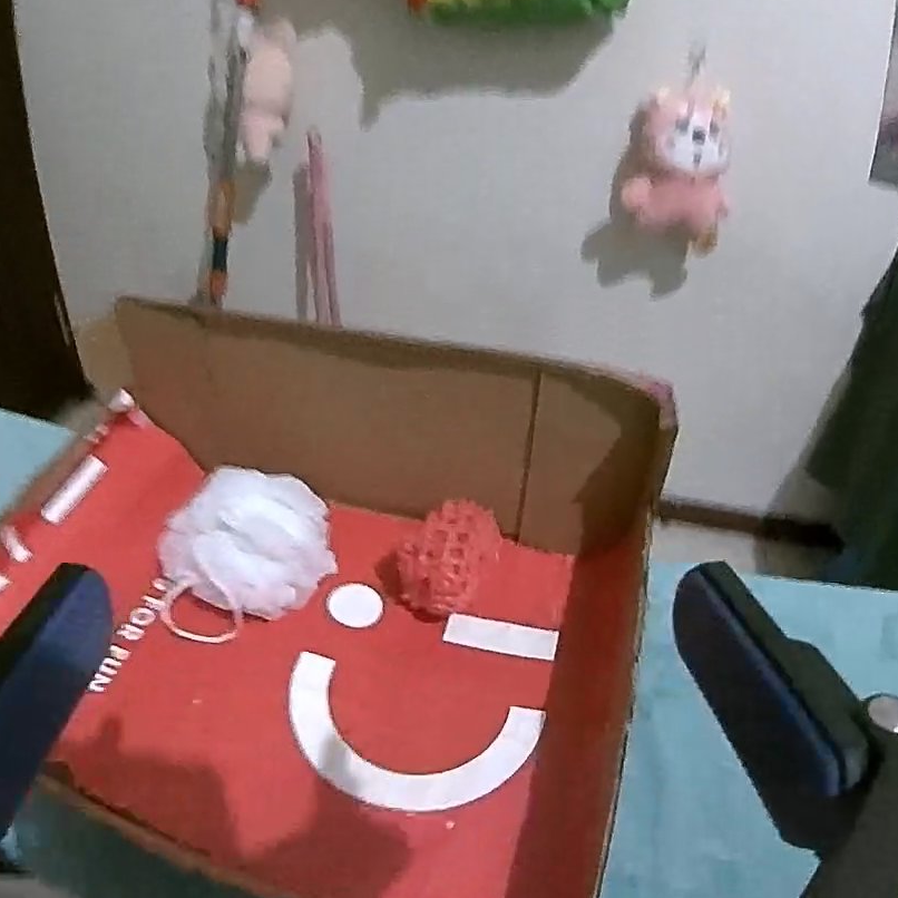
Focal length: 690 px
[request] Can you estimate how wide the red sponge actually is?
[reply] 4.3 centimeters
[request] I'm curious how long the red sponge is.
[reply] 7.2 centimeters
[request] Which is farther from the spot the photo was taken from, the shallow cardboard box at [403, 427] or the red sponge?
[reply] the shallow cardboard box
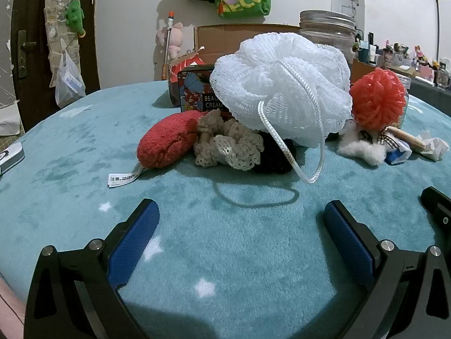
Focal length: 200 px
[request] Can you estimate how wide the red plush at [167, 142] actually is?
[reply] 3.1 centimeters
